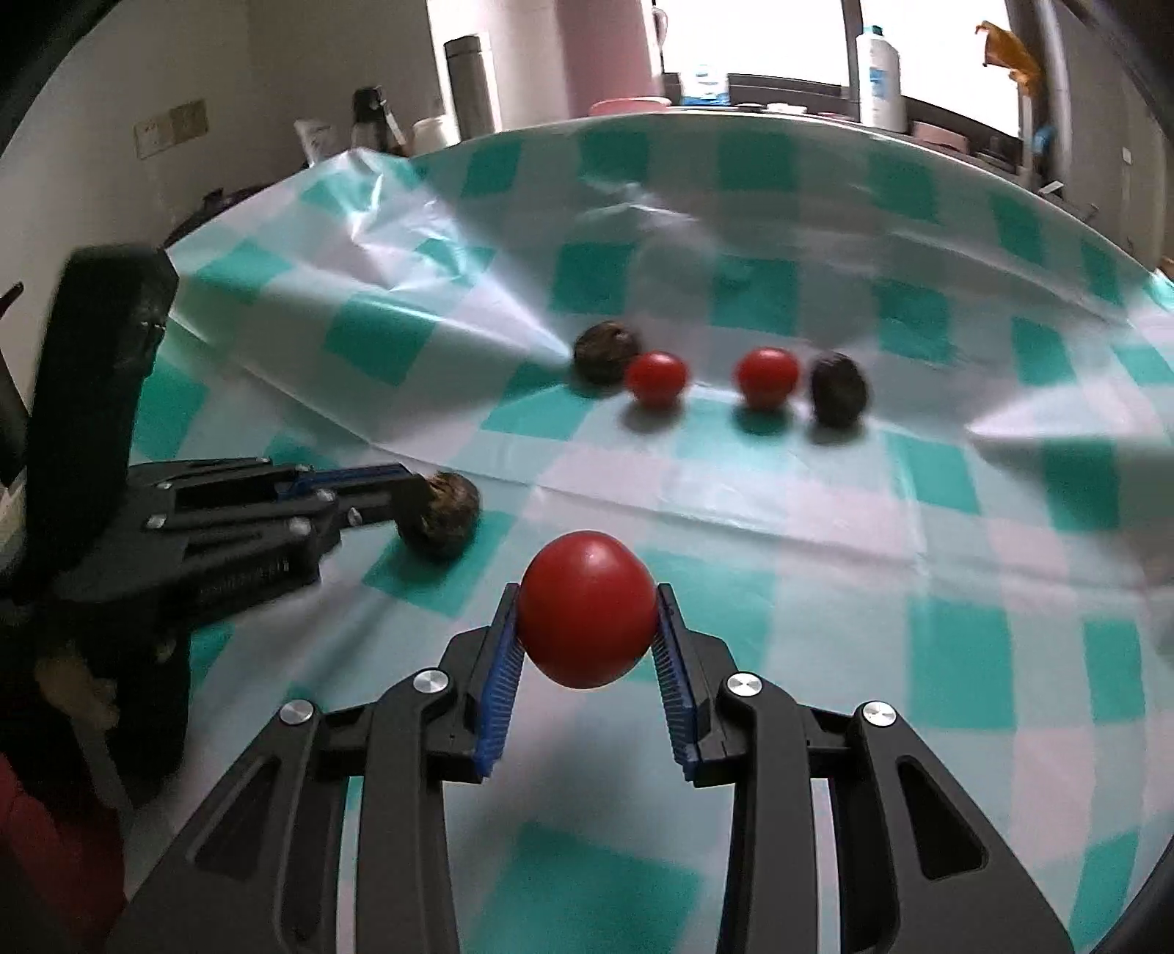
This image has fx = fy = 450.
How wide must the gripper open to fit around the smooth red fruit at (x=585, y=597)? Answer: 0.035 meters
